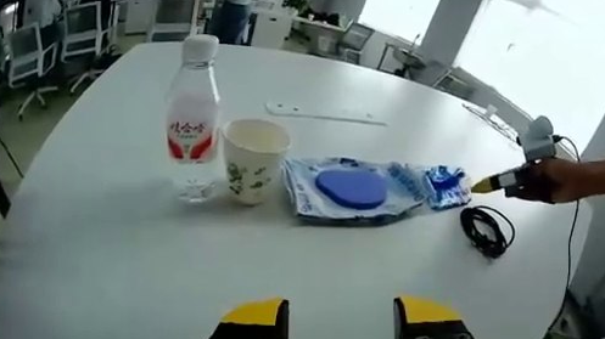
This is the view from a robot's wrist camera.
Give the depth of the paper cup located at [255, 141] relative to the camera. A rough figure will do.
Approximately 28 cm.
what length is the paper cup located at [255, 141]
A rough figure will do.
I'd guess 9 cm.
